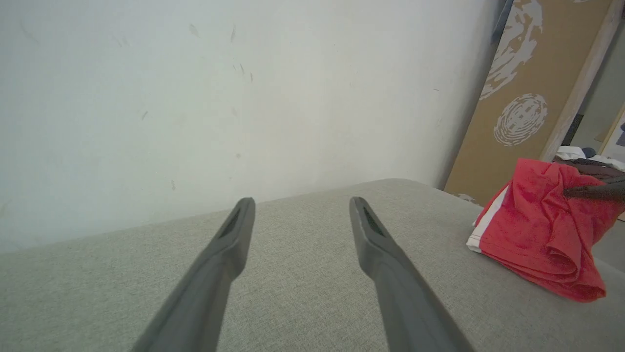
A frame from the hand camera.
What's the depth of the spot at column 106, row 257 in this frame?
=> 0.254 metres
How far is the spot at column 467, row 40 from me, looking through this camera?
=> 0.789 metres
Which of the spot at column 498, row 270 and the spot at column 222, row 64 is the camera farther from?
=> the spot at column 222, row 64
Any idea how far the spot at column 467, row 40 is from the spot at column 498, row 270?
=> 0.798 metres
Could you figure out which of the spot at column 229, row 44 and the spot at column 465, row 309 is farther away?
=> the spot at column 229, row 44
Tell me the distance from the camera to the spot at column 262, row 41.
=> 0.434 metres
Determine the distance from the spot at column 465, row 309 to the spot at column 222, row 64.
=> 0.473 metres
